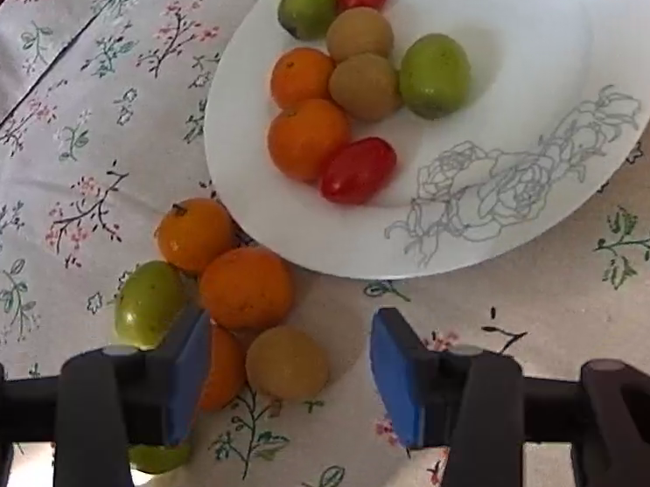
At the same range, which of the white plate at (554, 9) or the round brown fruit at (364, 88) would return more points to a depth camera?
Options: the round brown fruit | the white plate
the white plate
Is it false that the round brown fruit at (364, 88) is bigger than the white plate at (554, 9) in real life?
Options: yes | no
yes
